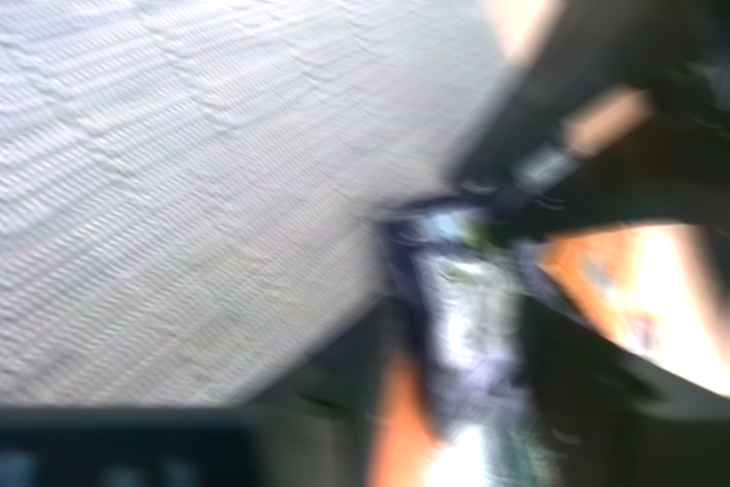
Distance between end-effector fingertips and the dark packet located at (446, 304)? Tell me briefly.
About 1.5 centimetres.
